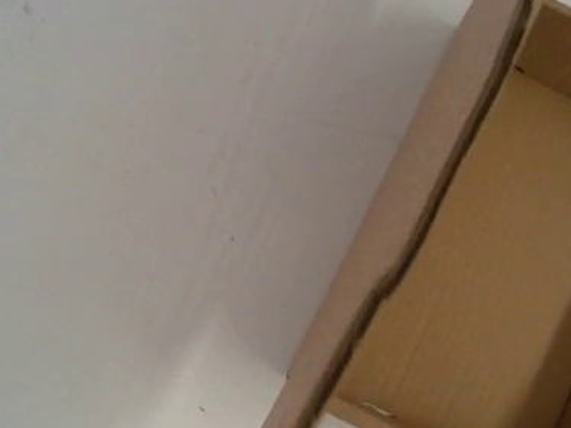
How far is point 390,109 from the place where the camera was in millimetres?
232

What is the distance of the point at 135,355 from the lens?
215 millimetres

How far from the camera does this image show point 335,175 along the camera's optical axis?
0.227 m

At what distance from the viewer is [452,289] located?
217 millimetres

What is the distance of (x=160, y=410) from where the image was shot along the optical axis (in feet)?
0.698

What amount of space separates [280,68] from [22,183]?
104 millimetres

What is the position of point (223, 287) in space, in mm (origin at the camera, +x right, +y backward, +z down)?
(-23, -220, 27)

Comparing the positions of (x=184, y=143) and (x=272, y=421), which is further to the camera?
(x=184, y=143)

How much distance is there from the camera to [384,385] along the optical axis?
0.698ft

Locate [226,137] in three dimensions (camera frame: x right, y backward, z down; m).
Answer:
(-0.022, -0.228, -0.028)

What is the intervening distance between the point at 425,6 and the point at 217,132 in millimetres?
95

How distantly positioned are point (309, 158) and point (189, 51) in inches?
2.38

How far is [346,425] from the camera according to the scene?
0.703 ft

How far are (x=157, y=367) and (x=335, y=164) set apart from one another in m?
0.099

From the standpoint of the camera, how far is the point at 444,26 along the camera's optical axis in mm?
238

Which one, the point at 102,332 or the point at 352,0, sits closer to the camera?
the point at 102,332

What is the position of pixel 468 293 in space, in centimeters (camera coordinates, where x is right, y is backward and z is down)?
(6.7, -21.7, 2.9)

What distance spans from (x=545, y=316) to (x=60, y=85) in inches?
7.85

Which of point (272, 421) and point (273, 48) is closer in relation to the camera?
point (272, 421)

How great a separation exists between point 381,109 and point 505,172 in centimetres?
5.2

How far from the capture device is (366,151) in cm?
22.9
